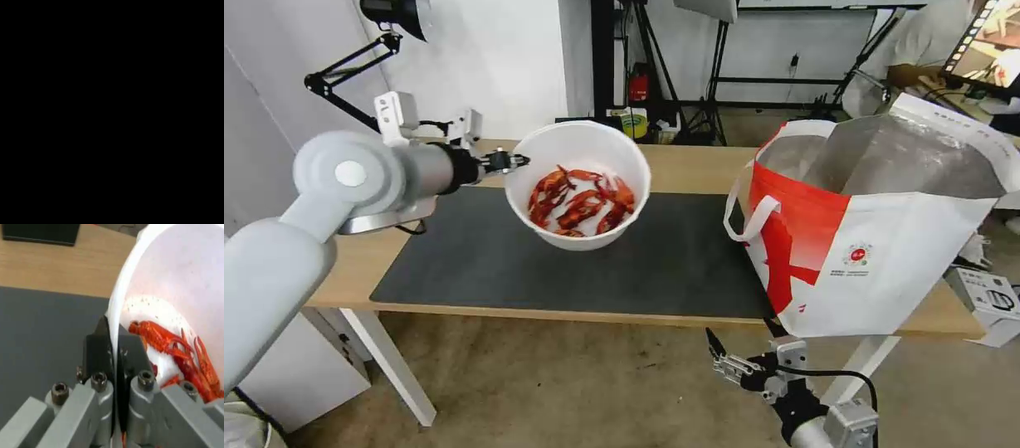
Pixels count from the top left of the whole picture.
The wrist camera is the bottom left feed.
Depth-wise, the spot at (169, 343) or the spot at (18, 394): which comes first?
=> the spot at (169, 343)
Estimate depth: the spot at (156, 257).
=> approx. 190 millimetres
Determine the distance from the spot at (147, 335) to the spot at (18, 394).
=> approx. 241 millimetres
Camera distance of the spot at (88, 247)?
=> approx. 617 millimetres
